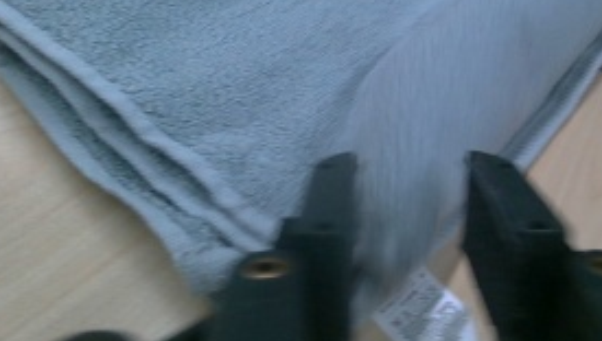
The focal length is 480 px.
> Is it the surface at <114, 215> or the surface at <392, 147> that's farther from the camera? Answer in a sentence.
The surface at <114, 215> is further away.
> Camera-to-surface at <272, 182> range? Tell me briefly.
165 millimeters, roughly.
> Please tell me the depth of the surface at <307, 134> as seen from the camera. Tell me briefly.
Looks like 182 millimeters.
> Would the surface at <62, 108> be farther from the viewpoint than the surface at <438, 160>? Return a boolean.
true
> Where along the depth axis is the surface at <160, 206>, counting from the camera? Tell me briefly.
About 157 millimeters from the camera.
> dist the surface at <272, 182> to the surface at <307, 134>? Answer in a sentence.
The distance is about 27 millimeters.
